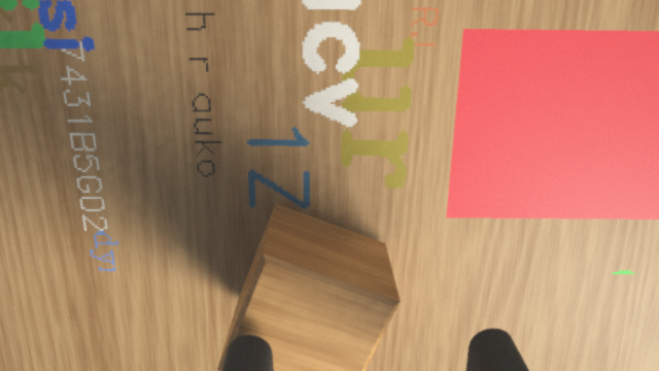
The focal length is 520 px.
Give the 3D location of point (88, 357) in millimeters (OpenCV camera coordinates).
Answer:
(-76, 54, 163)

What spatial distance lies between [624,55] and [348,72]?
72 millimetres

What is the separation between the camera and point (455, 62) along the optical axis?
0.442ft

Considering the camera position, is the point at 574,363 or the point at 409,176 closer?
the point at 409,176

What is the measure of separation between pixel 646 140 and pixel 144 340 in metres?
0.16

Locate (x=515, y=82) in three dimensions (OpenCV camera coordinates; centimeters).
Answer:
(4.9, -2.7, 13.6)

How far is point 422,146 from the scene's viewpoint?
0.465 ft

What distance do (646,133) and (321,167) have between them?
0.09 meters

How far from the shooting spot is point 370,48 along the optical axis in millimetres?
133

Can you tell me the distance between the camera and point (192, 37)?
13.2 centimetres

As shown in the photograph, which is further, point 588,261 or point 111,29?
point 588,261

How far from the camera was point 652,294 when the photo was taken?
157mm

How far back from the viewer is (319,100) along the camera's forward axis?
0.451 ft

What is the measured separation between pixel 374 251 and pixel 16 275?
10.6 cm

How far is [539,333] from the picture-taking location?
0.16m

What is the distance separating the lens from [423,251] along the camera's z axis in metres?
0.15

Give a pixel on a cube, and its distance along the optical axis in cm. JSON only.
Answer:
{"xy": [316, 295], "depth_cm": 11.8}
